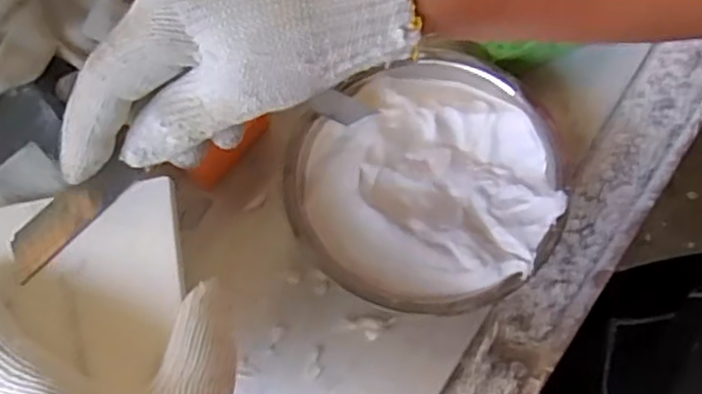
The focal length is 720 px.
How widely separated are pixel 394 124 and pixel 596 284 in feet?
0.49

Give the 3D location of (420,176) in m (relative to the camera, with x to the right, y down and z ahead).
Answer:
(0.038, -0.012, 0.397)

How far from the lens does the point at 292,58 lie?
0.900 ft

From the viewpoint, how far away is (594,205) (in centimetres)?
43.1

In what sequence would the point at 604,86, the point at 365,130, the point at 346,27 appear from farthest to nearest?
the point at 604,86
the point at 365,130
the point at 346,27

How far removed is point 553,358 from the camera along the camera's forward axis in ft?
1.33

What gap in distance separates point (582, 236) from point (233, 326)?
209mm

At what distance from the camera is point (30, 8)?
1.438 ft

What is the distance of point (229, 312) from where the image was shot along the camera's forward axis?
1.345 ft

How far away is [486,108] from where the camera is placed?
0.41m

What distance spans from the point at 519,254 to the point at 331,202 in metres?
0.10

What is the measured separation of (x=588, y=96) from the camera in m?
0.45

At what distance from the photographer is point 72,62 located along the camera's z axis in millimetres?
446

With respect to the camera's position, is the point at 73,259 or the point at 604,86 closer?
the point at 73,259

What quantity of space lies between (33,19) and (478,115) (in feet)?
0.90

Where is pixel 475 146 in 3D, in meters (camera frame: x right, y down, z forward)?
(0.071, -0.029, 0.409)

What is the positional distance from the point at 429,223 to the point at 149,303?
153 mm

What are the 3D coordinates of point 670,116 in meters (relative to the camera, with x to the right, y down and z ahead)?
(0.201, -0.051, 0.454)

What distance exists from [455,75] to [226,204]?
15.5cm

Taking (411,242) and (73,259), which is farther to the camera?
(411,242)

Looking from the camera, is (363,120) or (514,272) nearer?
(514,272)

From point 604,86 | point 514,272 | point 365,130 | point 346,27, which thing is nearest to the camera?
point 346,27

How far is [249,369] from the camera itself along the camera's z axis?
0.39 metres
